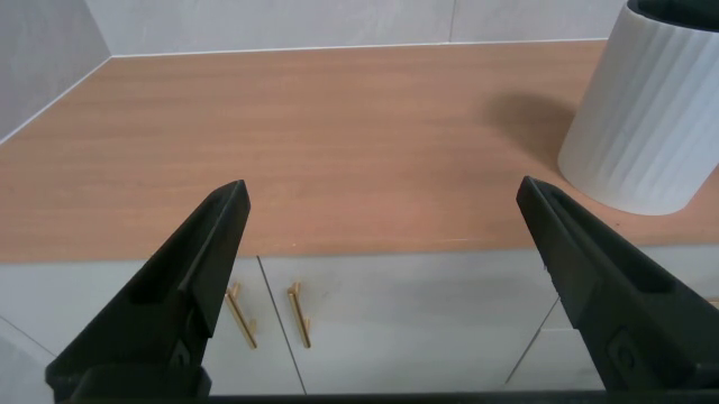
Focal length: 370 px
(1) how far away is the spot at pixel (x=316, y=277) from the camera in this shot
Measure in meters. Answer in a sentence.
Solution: In camera coordinates, the spot at pixel (x=316, y=277) has a depth of 0.441 meters.
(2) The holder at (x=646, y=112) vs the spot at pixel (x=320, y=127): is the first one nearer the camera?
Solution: yes
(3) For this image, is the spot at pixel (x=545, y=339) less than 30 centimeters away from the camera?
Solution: no
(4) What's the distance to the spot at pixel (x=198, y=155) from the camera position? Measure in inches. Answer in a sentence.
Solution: The spot at pixel (x=198, y=155) is at a depth of 21.1 inches.
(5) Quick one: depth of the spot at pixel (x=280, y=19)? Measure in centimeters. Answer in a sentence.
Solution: In camera coordinates, the spot at pixel (x=280, y=19) has a depth of 80.5 centimeters.
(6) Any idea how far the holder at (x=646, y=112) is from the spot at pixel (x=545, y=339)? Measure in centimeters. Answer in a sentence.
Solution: The spot at pixel (x=545, y=339) lies at a distance from the holder at (x=646, y=112) of about 40.1 centimeters.
